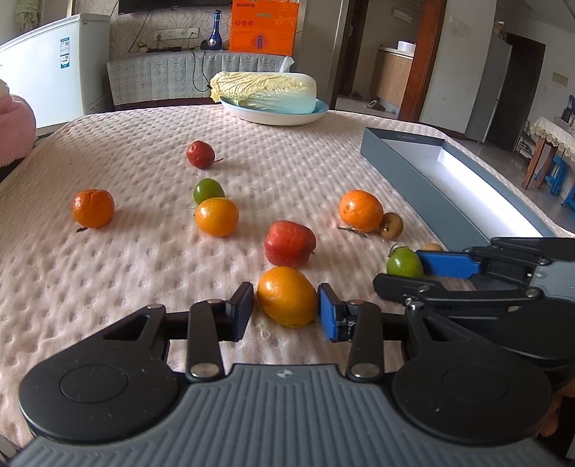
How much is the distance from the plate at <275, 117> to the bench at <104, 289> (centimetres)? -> 35.3 centimetres
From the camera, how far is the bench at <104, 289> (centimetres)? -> Somewhere near 15.4 centimetres.
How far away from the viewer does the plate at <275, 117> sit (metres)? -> Around 0.404 metres.
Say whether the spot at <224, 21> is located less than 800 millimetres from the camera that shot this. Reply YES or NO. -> NO
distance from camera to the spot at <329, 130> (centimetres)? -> Maybe 45.0 centimetres.
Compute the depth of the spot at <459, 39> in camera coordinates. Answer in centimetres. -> 181.4 centimetres.
